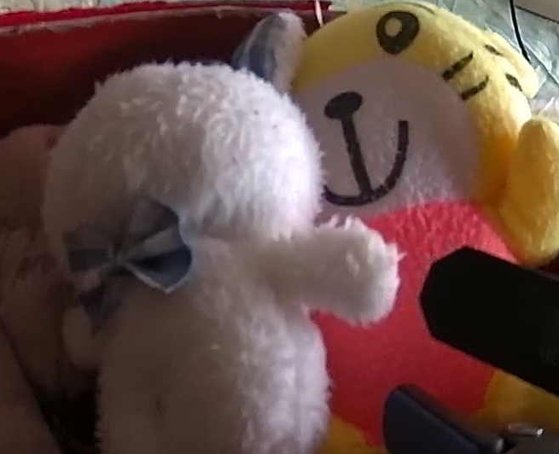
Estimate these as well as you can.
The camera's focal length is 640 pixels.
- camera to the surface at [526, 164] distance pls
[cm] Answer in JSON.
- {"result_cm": 18.0}
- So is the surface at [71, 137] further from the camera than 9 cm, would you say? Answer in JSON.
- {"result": true}
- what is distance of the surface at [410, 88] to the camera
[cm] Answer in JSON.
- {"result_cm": 19.2}
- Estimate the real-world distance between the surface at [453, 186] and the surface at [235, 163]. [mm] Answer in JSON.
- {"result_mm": 73}
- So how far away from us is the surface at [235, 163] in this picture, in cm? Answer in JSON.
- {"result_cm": 14.8}
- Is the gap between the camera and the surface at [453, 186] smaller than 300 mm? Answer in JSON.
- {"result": true}
